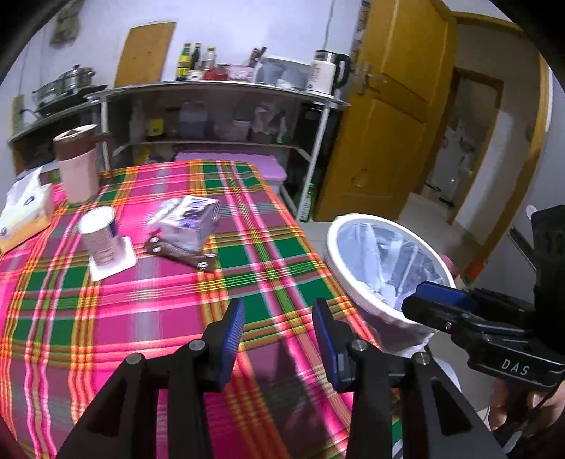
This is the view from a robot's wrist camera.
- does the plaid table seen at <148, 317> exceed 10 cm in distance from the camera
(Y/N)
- Y
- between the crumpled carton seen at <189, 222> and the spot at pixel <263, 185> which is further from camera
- The spot at pixel <263, 185>.
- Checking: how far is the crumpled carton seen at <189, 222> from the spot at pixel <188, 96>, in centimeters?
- 111.3 cm
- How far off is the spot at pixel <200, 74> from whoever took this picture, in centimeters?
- The camera is 73.1 cm from the spot at pixel <200, 74>.
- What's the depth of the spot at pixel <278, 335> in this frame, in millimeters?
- It's 188 mm away.
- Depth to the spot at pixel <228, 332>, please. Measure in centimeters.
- Estimated at 8.9 cm.
